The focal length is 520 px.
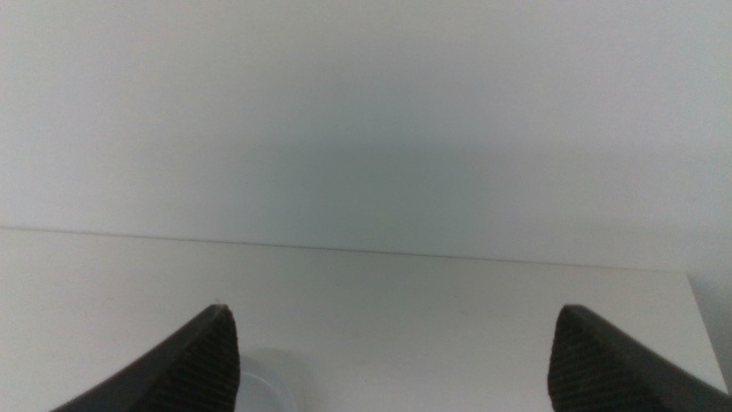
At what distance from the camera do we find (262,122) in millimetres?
632

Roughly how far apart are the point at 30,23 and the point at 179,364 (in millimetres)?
678

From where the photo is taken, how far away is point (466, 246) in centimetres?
69.1

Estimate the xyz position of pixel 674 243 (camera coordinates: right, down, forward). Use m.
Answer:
(0.369, 0.045, 0.626)

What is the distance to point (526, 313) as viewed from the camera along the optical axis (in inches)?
24.17

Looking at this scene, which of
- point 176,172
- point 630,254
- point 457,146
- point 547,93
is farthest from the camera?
point 176,172

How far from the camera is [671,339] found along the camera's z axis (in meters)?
0.574

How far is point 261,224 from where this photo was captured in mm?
738

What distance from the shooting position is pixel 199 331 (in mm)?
100

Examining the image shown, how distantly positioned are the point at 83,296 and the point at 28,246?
15.4 cm

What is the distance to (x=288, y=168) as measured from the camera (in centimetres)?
66.7

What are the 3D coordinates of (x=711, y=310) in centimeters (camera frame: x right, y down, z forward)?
(45.0, 13.6, 67.7)

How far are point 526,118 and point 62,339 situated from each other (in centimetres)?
59.1

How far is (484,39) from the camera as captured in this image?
20.84 inches

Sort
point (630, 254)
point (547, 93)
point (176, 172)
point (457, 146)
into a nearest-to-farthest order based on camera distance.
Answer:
point (547, 93) < point (457, 146) < point (630, 254) < point (176, 172)

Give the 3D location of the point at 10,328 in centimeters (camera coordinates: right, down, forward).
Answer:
(-42.9, 14.8, 62.9)

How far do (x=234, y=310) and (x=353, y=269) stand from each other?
0.161 m

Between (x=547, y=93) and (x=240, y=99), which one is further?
(x=240, y=99)

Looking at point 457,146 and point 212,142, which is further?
point 212,142

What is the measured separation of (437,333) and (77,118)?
1.760 ft

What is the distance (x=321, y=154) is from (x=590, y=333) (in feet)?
1.834

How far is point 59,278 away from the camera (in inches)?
27.17

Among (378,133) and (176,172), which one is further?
(176,172)
